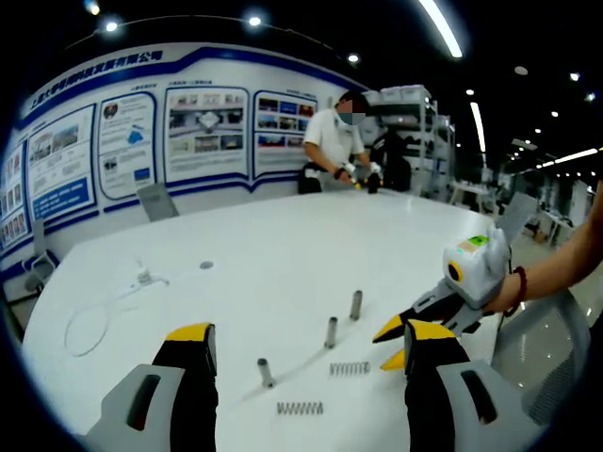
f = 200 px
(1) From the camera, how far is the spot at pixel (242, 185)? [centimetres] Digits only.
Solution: 218
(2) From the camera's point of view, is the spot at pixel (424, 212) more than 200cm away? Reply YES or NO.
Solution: NO.
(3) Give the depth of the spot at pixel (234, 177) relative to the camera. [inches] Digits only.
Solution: 82
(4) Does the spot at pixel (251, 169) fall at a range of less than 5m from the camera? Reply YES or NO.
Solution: YES.
